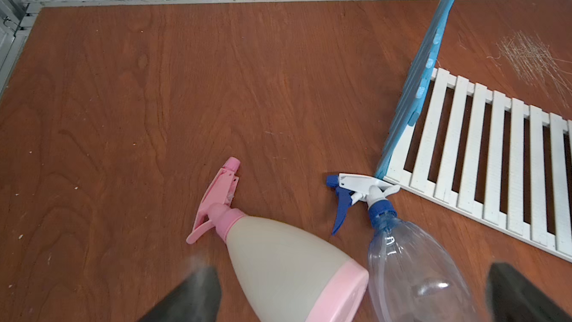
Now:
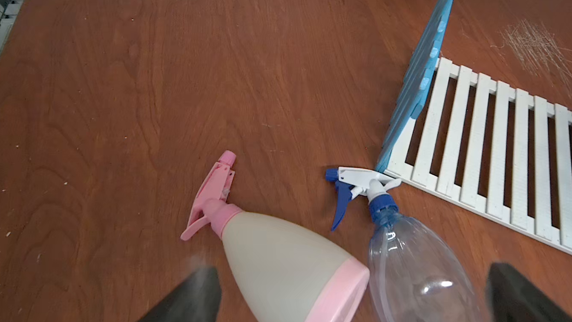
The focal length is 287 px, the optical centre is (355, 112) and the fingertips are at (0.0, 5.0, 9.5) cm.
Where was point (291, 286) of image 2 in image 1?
[292, 286]
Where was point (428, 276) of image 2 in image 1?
[425, 278]
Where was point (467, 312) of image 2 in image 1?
[462, 313]
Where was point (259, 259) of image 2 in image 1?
[262, 261]
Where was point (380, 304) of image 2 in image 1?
[379, 306]
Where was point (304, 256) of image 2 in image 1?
[305, 258]
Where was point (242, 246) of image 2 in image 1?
[246, 249]
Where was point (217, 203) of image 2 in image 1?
[222, 207]
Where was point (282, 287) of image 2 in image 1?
[283, 288]
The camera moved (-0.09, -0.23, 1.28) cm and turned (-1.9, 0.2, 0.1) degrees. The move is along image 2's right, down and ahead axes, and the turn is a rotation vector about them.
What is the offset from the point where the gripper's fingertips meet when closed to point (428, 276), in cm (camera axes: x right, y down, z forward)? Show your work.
Match in image 1: (425, 278)
Lens distortion: small
Corrected for the turn = (425, 278) rotated by (1.9, -0.2, -0.1) degrees = (423, 265)
Shift in y = 265 − 276 = -11 px
Pixels from centre = 265 − 112 = 153 px
Depth = (focal length × move down − pixels from centre × move ahead) ÷ shift = (287 × (-0.23) − 153 × 1.28) ÷ (-11) = (-66.01 − 195.84) ÷ (-11) = -261.85 ÷ (-11) = 23.8 cm
Right of the camera ≈ 6.1 cm
Down from the camera ≈ 12.7 cm
From the fingertips = (right, down, depth) − fingertips = (6.1, 12.7, 23.8) − (0.0, 5.0, 9.5) = (6.1, 7.7, 14.3) cm
Between the fingers? no
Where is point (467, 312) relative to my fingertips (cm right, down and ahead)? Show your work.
Match in image 1: (462, 313)
Lens distortion: small
Corrected for the turn = (462, 313) rotated by (1.9, -0.2, -0.1) degrees = (459, 299)
Shift in y = 299 − 312 = -13 px
Pixels from centre = 299 − 112 = 187 px
Depth = (focal length × move down − pixels from centre × move ahead) ÷ shift = (287 × (-0.23) − 187 × 1.28) ÷ (-13) = (-66.01 − 239.36) ÷ (-13) = -305.37 ÷ (-13) = 23.5 cm
Right of the camera ≈ 9.2 cm
Down from the camera ≈ 15.3 cm
From the fingertips = (right, down, depth) − fingertips = (9.2, 15.3, 23.5) − (0.0, 5.0, 9.5) = (9.2, 10.3, 14.0) cm
Between the fingers? no
